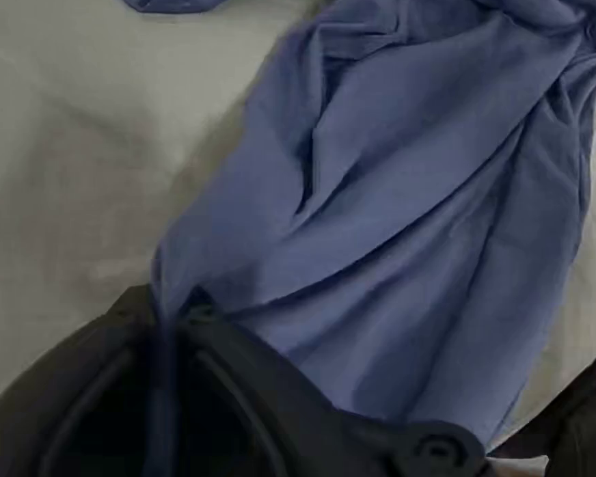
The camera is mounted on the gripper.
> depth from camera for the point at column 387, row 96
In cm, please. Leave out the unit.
19.1
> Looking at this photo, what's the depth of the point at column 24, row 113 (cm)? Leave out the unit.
11.8
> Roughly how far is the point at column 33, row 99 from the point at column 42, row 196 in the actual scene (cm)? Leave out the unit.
4.2
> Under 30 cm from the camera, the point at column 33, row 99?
Yep.
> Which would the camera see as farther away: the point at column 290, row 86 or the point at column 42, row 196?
point at column 290, row 86
